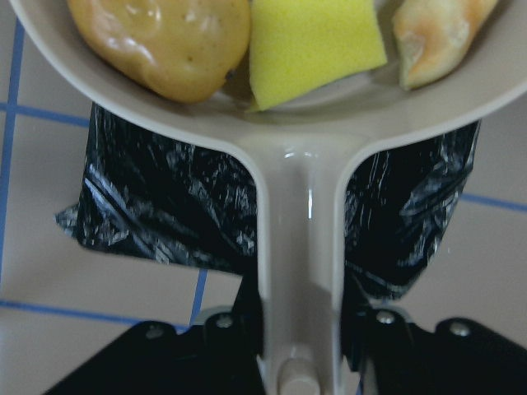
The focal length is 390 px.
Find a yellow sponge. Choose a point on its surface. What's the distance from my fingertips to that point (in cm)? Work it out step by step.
Where the fingertips would meet: at (297, 289), depth ~ 15.9 cm
Yellow sponge: at (313, 42), depth ~ 16.5 cm
Ahead = object depth - fingertip depth = 16.5 - 15.9 = 0.6 cm
Right of the fingertips ~ 0.7 cm
Down from the fingertips ~ -10.5 cm
Distance = sqrt(ahead**2 + right**2 + down**2) = sqrt(0.6**2 + 0.7**2 + (-10.5)**2) = 10.5 cm
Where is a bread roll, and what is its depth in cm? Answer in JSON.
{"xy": [436, 37], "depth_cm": 16.2}
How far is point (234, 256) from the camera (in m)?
0.363
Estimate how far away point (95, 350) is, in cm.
43.8
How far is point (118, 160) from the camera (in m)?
0.331
